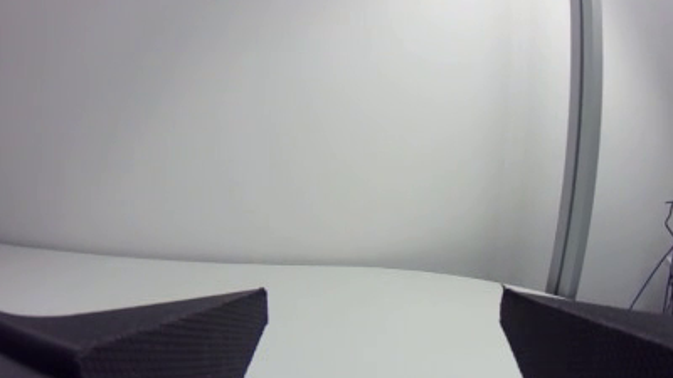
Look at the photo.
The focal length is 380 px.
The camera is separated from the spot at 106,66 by 69.3 centimeters.
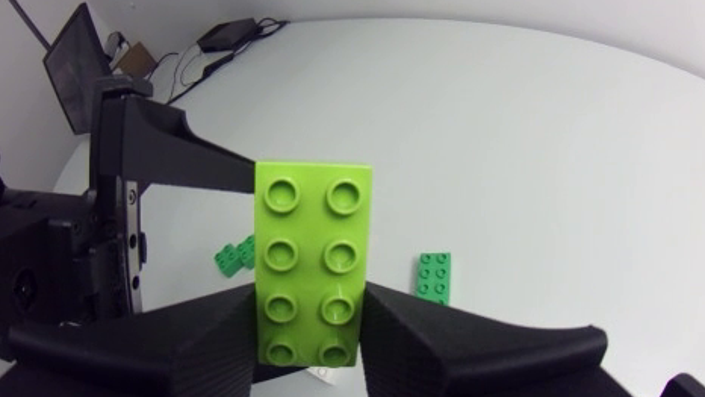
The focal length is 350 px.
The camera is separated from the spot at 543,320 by 27.2 centimeters.
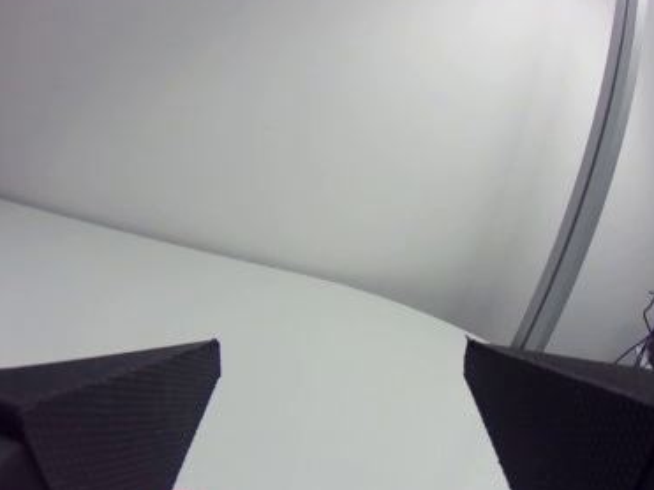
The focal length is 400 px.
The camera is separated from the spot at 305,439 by 36.2 centimeters.
